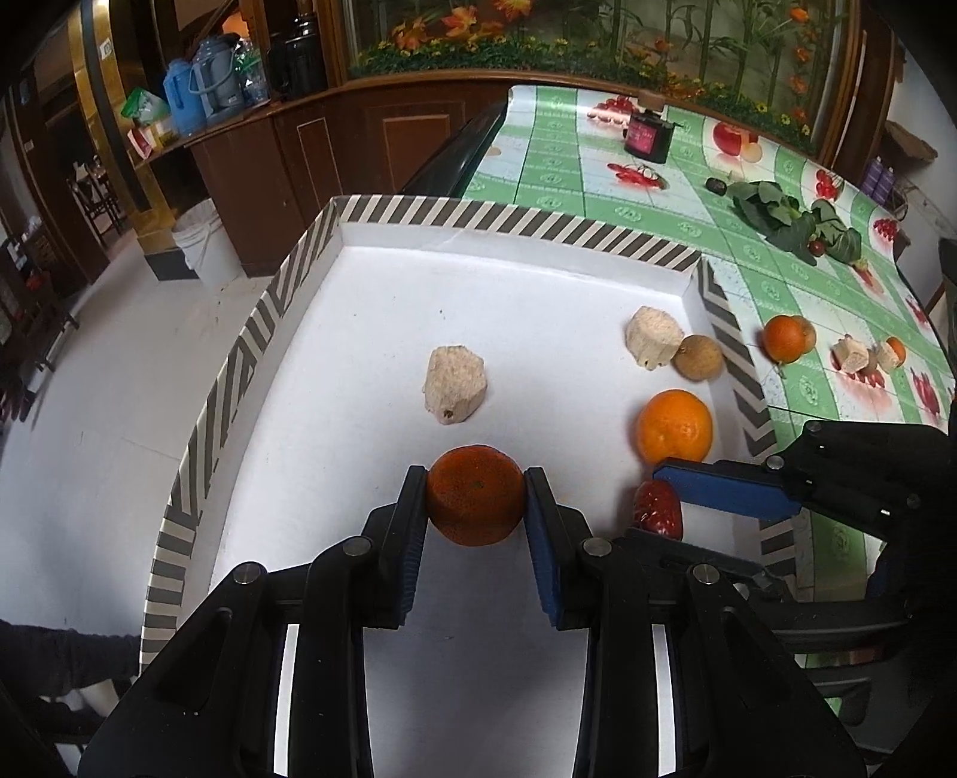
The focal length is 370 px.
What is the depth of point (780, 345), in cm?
16.7
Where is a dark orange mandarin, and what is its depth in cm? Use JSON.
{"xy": [475, 503], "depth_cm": 10.2}
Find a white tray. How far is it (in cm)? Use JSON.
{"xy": [358, 334], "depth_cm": 17.3}
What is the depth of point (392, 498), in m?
0.13
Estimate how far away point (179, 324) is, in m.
1.26
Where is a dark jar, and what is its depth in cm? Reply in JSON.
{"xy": [646, 136], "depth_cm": 32.5}
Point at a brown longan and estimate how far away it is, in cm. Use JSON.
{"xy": [698, 357], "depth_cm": 15.7}
